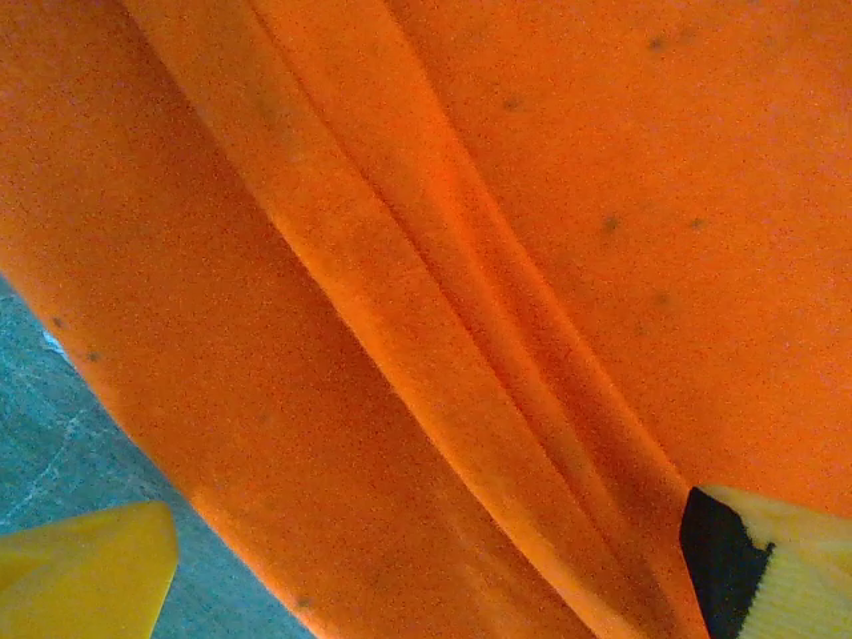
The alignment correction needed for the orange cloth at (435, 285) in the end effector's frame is 1mm right and 38mm up.
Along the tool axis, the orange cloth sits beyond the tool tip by 16mm.
